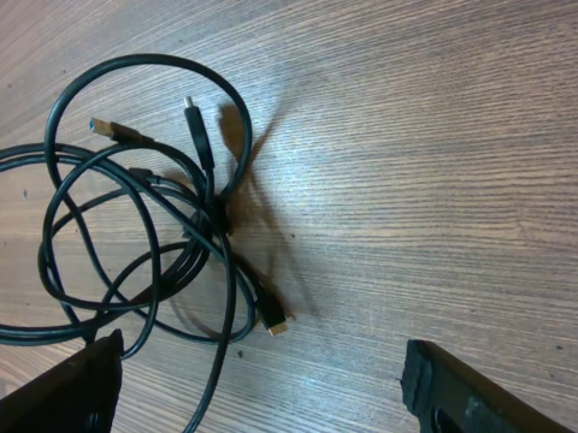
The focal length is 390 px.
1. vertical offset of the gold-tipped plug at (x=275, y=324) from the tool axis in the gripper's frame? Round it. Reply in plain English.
The up/down offset of the gold-tipped plug at (x=275, y=324) from the tool axis, in the gripper frame, is 4 in down.
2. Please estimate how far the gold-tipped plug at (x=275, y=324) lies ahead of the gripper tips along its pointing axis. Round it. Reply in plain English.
To be level with the gold-tipped plug at (x=275, y=324), the gripper must still advance 6 in.
